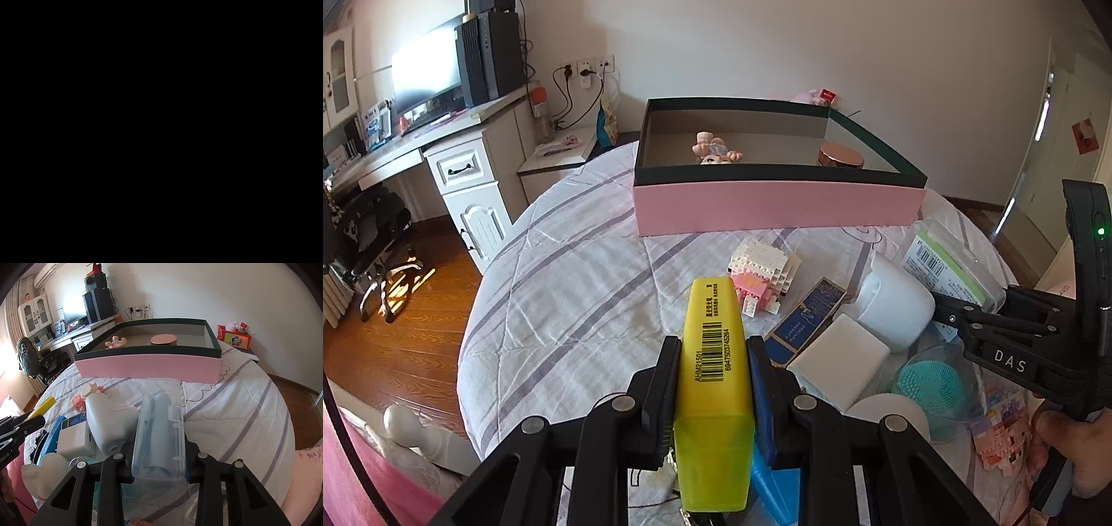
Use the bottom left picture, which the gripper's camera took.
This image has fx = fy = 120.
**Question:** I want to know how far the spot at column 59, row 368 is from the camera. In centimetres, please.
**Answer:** Estimated at 128.9 centimetres.

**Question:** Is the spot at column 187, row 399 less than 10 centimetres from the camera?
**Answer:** no

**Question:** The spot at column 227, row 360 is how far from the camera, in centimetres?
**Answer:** Roughly 22.8 centimetres.

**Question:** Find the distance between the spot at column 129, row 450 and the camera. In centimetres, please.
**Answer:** It's 8.5 centimetres away.

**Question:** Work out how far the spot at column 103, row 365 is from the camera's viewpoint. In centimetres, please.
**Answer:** That's 20.8 centimetres.

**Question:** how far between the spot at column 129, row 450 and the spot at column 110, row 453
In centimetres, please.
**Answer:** Roughly 3.8 centimetres in a straight line.

